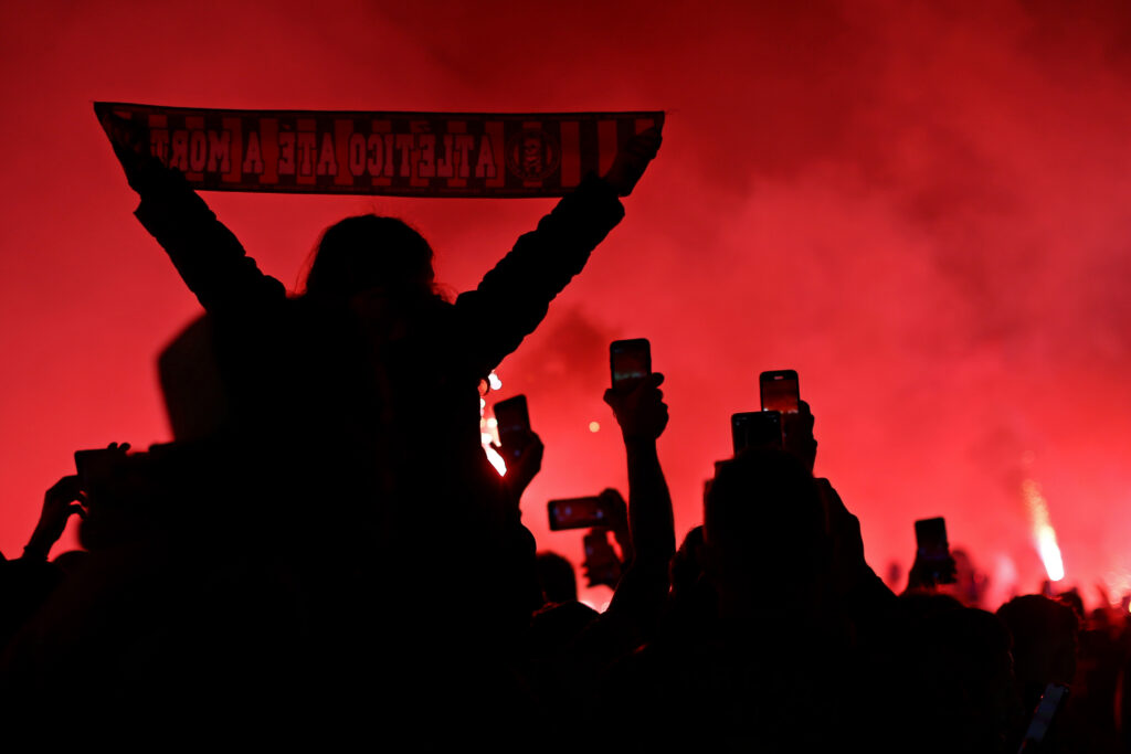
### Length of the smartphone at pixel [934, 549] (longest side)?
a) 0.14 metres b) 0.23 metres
a) 0.14 metres

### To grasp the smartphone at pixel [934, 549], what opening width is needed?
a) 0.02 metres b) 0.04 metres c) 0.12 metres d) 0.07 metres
d) 0.07 metres

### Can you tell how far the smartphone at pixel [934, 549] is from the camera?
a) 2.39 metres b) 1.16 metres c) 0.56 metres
a) 2.39 metres

